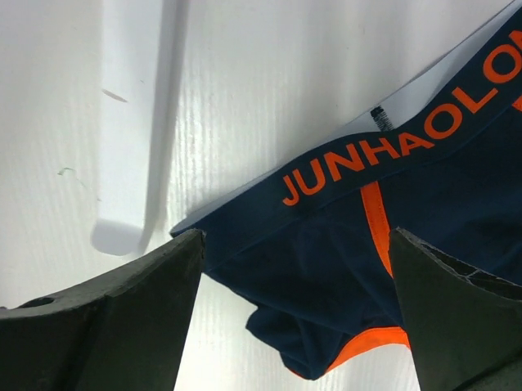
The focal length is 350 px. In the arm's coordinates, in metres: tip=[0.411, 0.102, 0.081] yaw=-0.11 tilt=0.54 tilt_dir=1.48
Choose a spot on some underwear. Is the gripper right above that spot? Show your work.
Underwear: at (505, 172)
Spot straight below the gripper: (296, 193)
Offset right in the image ≈ 0.120 m
Offset up in the image ≈ 0.010 m
Image right, in the arm's axes = (cos(yaw), sin(yaw)) = (cos(-0.11), sin(-0.11)) = (0.994, -0.110)
Image up, in the arm's axes = (-sin(yaw), cos(yaw)) = (0.110, 0.994)
Move = offset right × image right + offset up × image up = 0.120 × (0.994, -0.110) + 0.010 × (0.110, 0.994) = (0.120, -0.003) m
New position = tip + move = (0.411, 0.102) + (0.120, -0.003) = (0.531, 0.099) m
Distance to move = √(0.120² + (-0.003)²) = 0.120 m
Lined up (within 0.02 m)? 0.120 ≥ 0.02, so no
